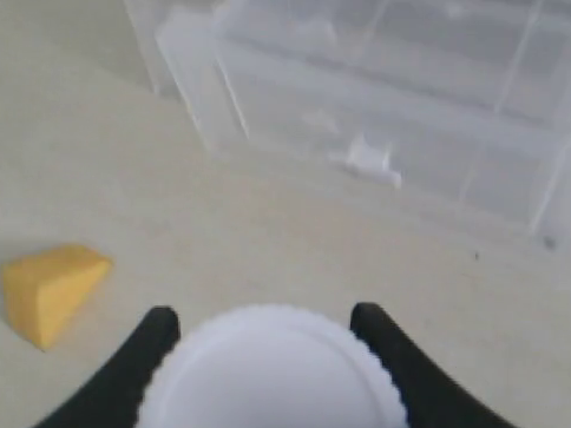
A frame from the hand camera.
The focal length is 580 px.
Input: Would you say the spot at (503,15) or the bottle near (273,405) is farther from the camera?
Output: Looks like the spot at (503,15).
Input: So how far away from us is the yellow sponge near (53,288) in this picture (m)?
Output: Its depth is about 0.366 meters.
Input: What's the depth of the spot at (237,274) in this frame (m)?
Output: The spot at (237,274) sits about 0.391 meters away.
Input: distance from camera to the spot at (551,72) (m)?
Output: It's about 0.327 meters away.
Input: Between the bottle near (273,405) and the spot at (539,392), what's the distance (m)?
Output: I get 0.292 meters.
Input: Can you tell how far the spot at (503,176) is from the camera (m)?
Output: Approximately 0.394 meters.
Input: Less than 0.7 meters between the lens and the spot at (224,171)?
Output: Yes
